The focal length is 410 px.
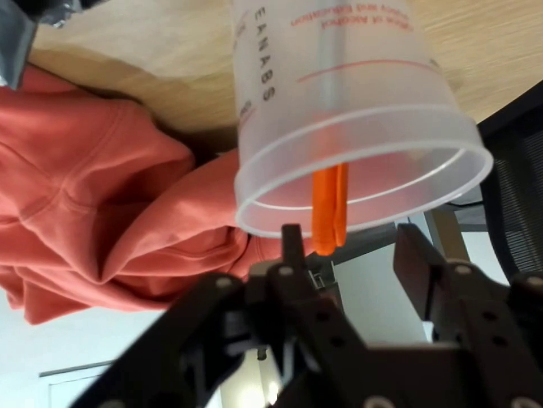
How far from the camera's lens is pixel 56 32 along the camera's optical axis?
202 mm

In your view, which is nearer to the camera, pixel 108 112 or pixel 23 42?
pixel 23 42

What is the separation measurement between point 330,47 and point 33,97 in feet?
0.579

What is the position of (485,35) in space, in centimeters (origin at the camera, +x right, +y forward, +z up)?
(13.1, 25.6, 10.4)

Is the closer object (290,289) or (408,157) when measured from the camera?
(290,289)

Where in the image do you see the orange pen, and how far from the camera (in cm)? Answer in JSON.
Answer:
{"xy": [327, 210], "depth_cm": 16.3}

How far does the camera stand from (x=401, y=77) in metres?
0.132

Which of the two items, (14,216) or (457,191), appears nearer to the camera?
(457,191)

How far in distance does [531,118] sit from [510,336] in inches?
45.26

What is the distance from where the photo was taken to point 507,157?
1.093 meters

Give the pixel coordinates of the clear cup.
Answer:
[360, 85]

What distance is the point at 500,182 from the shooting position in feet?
3.643

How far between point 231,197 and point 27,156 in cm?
12.6

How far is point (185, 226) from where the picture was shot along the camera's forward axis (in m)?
0.296

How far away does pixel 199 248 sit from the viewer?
37.7 cm

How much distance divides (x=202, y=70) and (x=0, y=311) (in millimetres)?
2371

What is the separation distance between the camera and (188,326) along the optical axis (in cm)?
10.0

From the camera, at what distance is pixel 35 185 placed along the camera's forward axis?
24.6cm

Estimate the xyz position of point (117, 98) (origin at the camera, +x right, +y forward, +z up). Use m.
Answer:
(-0.095, 0.257, 0.065)
